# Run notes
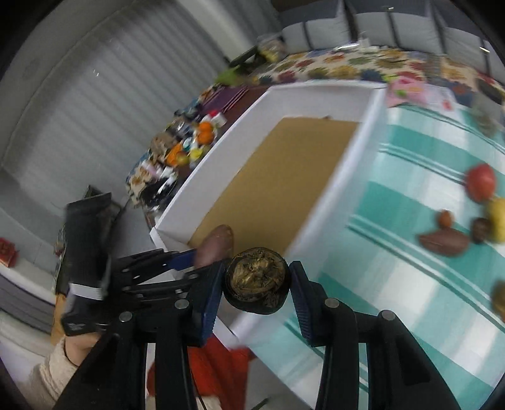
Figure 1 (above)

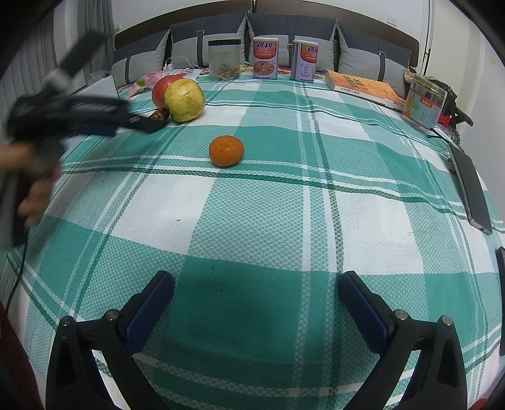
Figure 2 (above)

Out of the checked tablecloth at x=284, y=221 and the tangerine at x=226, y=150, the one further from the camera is the tangerine.
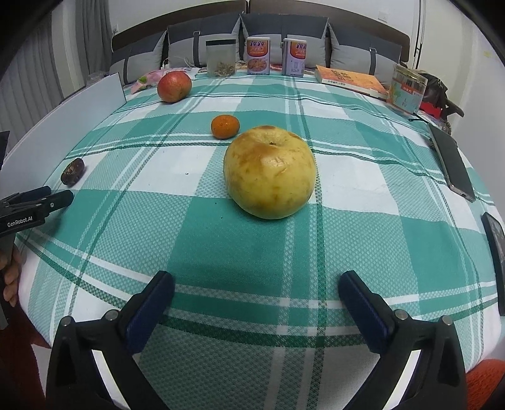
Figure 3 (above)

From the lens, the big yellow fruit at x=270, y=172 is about 10.3 centimetres away.
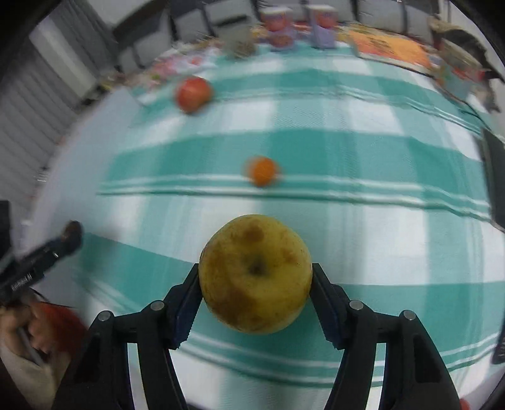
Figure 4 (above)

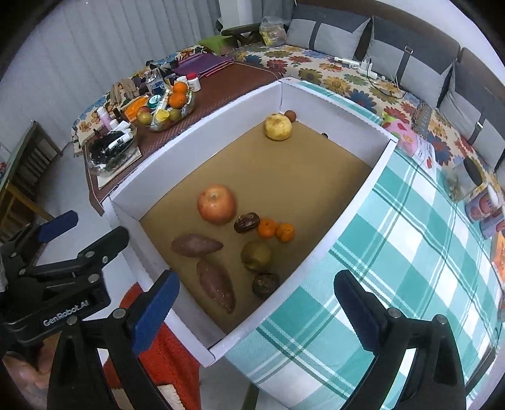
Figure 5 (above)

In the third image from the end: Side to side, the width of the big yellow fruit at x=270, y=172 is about 5.9 centimetres.
